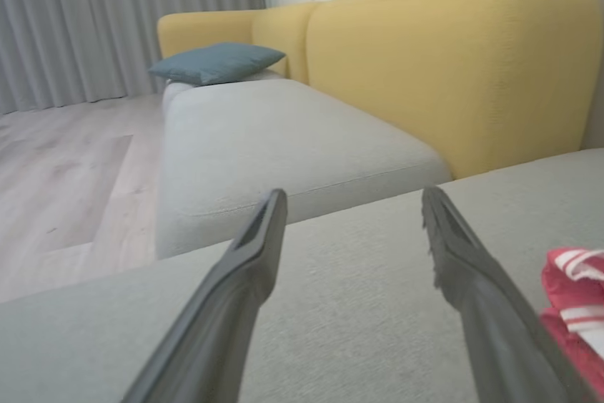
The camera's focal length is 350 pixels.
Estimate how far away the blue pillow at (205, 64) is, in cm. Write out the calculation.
Actual size ~ 64.9 cm
Edges: (149, 72), (285, 55)
Size in pixels = sqrt((285 - 149)**2 + (72 - 55)**2) = 137 px
Distance = focal length * actual size / size in pixels = 350 * 64.9 / 137 = 165.8 cm
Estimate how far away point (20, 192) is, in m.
1.397
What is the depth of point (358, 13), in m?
1.092
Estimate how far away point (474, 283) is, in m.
0.073
